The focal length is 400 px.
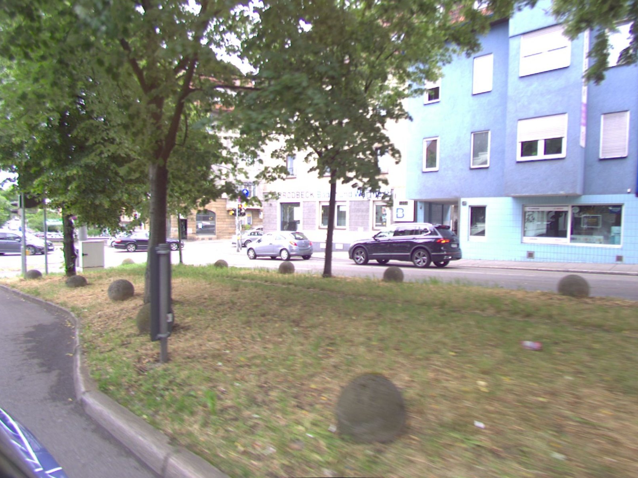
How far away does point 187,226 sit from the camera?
137 feet

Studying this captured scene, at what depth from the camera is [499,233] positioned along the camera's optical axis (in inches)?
673

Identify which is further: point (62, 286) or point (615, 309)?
point (62, 286)

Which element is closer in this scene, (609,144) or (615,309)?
(615,309)

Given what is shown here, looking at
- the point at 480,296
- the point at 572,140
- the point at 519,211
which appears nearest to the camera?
the point at 480,296

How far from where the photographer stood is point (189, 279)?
10.5m

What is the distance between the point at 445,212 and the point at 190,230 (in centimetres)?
2703

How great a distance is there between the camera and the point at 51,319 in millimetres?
7836

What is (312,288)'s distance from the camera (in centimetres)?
838

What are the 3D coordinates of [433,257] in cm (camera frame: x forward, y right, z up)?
(1404, 411, -66)

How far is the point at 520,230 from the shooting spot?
16510 mm

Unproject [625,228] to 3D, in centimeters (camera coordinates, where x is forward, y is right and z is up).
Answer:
(1405, 1119, 35)

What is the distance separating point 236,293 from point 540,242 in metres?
13.6

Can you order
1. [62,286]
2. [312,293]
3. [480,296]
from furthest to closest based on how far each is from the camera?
1. [62,286]
2. [312,293]
3. [480,296]

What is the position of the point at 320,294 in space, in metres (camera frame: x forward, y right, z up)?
(7.47, 0.04, -1.02)

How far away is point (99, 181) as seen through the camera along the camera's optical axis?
10.9m

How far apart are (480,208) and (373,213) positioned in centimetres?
614

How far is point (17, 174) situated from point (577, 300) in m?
15.3

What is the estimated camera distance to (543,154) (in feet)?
49.1

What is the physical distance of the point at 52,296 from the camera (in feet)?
31.3

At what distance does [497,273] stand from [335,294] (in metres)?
7.07

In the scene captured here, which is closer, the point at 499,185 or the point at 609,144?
the point at 609,144

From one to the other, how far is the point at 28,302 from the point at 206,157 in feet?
21.2
